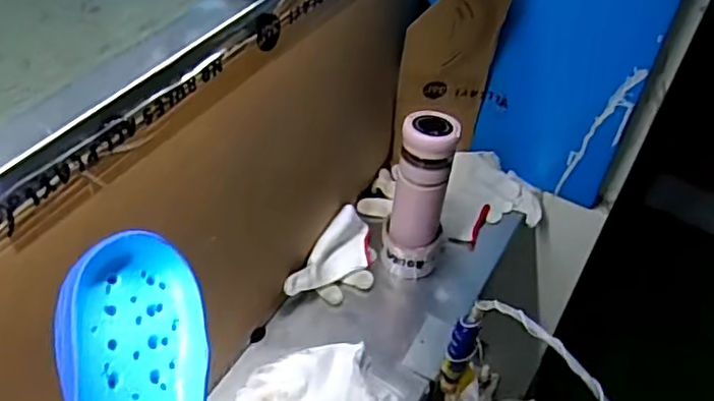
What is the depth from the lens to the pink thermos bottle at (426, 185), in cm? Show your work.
Edge pixels: (433, 110), (403, 278)
True span parallel to the image plane ≈ 22.3 cm
Apparent span = √((433 - 403)² + (278 - 110)²) = 171 px
Focal length ≈ 650 px
Depth = focal length · true span / apparent span = 650 · 22.3 / 171 = 84.8 cm
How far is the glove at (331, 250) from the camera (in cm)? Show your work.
Edge pixels: (354, 206), (286, 295)
True span parallel to the image plane ≈ 15.1 cm
Apparent span = √((354 - 286)² + (295 - 206)²) = 112 px
Depth = focal length · true span / apparent span = 650 · 15.1 / 112 = 87.6 cm
